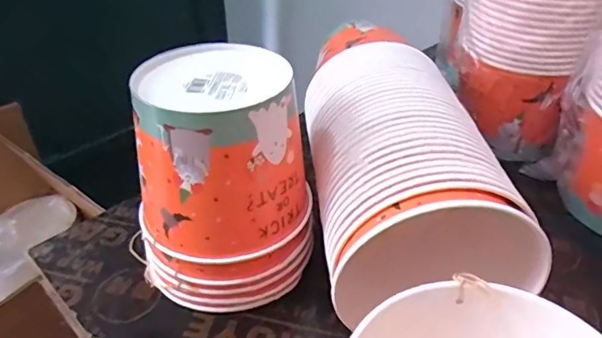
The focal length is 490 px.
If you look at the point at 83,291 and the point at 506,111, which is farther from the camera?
the point at 506,111

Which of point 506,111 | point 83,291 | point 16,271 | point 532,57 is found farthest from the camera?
point 16,271

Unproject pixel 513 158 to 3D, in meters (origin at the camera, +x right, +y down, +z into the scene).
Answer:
(0.280, -0.014, 0.653)

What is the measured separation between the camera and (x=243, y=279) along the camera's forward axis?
0.444 metres

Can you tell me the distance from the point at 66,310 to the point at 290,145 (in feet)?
0.898

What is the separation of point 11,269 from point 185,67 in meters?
0.493

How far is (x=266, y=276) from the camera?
452mm

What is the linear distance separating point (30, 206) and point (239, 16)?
757 mm

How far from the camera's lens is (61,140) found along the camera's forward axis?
137.2 cm

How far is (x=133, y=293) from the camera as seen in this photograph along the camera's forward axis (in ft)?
1.610

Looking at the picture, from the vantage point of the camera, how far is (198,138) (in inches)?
14.37

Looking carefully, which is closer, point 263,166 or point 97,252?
point 263,166

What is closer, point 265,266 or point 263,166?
point 263,166

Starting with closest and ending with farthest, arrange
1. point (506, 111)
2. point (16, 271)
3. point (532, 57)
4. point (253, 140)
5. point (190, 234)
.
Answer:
point (253, 140) → point (190, 234) → point (532, 57) → point (506, 111) → point (16, 271)

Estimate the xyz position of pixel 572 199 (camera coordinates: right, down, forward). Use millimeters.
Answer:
(305, 35, 555)

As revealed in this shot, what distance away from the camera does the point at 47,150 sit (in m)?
1.367

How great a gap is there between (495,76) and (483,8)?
0.266ft

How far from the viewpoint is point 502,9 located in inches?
21.42

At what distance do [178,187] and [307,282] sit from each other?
0.577 feet

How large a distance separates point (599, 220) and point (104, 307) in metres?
0.520

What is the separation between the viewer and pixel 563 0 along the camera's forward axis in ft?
1.689

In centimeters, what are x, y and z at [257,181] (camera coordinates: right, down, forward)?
(-3.5, 1.0, 39.5)

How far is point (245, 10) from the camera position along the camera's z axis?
56.13 inches
